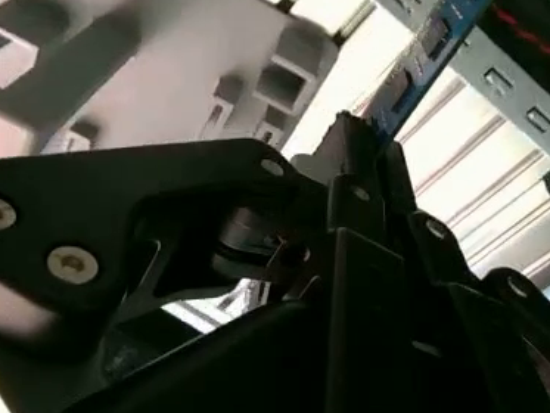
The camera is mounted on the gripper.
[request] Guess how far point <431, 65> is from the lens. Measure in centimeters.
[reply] About 14.5 cm.
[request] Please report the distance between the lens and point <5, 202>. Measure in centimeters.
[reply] About 8.2 cm from the camera.
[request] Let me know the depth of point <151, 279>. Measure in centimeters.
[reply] The depth is 10.5 cm.
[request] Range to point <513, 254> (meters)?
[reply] Close to 0.444 m.
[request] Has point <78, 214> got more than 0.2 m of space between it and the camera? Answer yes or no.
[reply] No.
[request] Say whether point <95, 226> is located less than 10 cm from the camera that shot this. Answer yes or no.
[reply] Yes.
